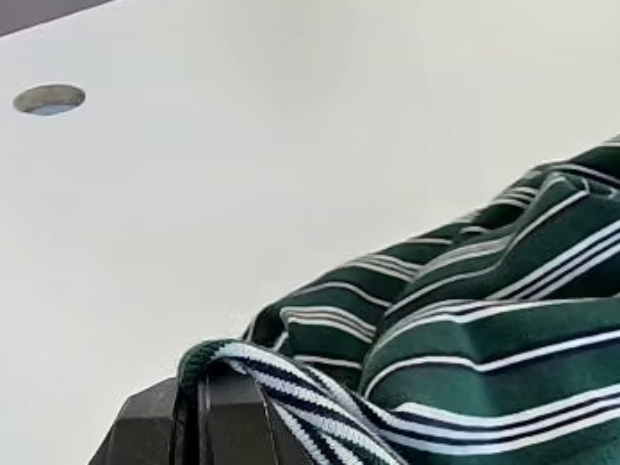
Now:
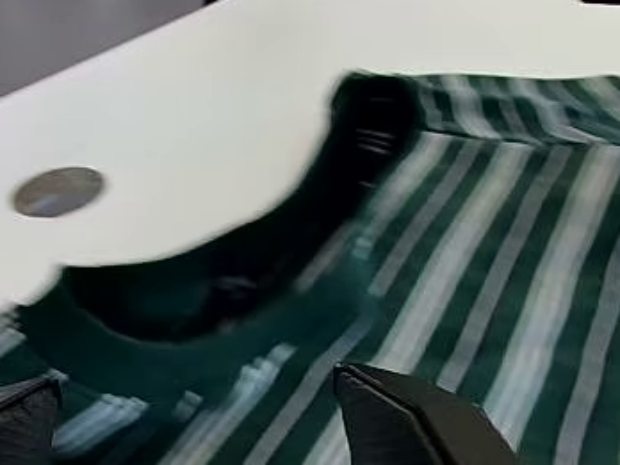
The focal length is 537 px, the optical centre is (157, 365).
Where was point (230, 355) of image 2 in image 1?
moved
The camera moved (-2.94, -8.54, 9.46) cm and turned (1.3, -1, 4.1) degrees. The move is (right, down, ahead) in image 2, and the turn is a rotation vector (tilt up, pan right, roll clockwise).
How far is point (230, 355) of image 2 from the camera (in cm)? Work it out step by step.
In image 1: it moved, so can't triangulate
Depth ≈ 21.9 cm
